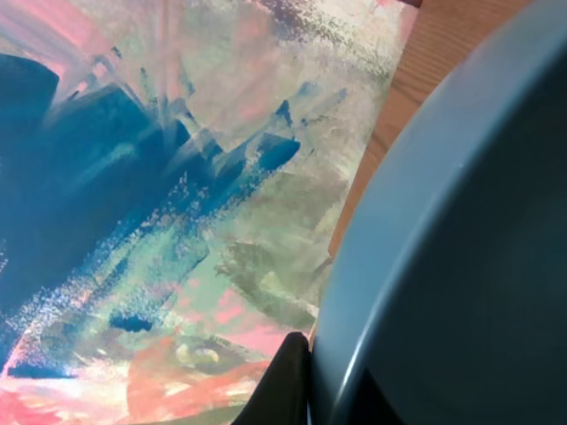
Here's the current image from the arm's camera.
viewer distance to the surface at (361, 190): 53 centimeters
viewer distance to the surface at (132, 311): 60 centimeters
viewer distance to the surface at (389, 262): 6 centimeters
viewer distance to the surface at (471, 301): 12 centimeters
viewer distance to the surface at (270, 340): 73 centimeters
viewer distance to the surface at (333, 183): 56 centimeters
